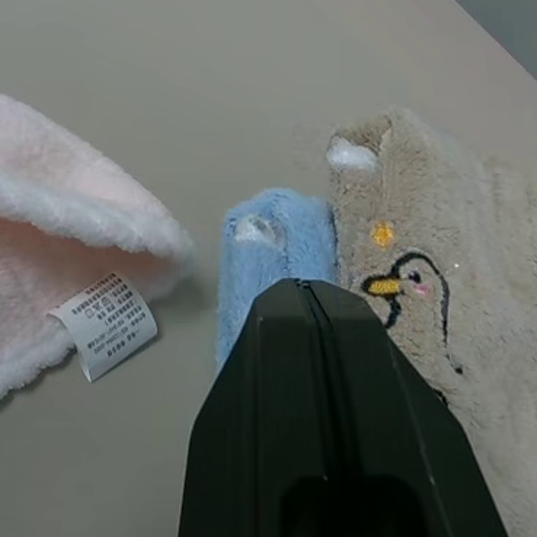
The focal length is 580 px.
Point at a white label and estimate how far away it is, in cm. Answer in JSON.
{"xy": [108, 319], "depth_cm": 15.0}
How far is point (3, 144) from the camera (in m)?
0.139
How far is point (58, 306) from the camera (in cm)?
14.4
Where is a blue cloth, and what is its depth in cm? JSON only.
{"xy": [280, 236], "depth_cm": 14.7}
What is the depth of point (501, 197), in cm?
17.6
